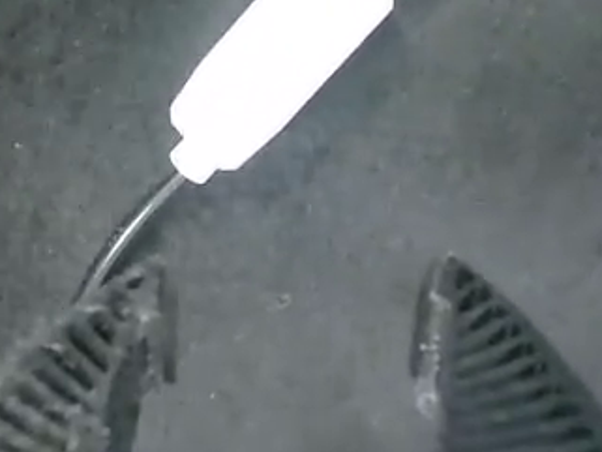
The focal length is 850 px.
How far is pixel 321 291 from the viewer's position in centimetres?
21.0

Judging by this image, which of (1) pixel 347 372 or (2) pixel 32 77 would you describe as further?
(1) pixel 347 372

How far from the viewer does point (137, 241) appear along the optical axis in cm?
20.2

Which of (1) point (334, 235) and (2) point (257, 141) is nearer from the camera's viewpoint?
(2) point (257, 141)

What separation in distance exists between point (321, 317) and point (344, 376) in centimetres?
1.7

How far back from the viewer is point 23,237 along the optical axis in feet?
0.654

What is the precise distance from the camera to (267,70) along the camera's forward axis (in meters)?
0.166

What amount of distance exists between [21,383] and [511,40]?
136 millimetres

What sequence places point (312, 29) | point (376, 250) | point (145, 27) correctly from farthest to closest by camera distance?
point (376, 250) > point (145, 27) > point (312, 29)

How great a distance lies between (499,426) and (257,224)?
11.1cm

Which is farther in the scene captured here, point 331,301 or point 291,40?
point 331,301

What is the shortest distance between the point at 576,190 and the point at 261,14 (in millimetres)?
89

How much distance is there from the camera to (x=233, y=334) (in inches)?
8.34

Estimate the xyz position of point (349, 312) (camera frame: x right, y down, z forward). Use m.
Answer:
(0.012, 0.021, 0.212)

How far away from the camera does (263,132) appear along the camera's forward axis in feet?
0.563

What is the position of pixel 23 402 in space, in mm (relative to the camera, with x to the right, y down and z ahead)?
(-32, 21, 99)

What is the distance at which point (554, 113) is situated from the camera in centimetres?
19.9

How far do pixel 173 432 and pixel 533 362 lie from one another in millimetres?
133

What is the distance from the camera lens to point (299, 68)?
166mm

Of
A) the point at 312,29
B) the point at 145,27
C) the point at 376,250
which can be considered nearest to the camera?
the point at 312,29

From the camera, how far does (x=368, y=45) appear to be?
0.625 ft

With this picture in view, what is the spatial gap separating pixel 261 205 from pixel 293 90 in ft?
0.132

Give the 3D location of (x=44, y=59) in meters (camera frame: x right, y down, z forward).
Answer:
(-0.058, -0.038, 0.186)
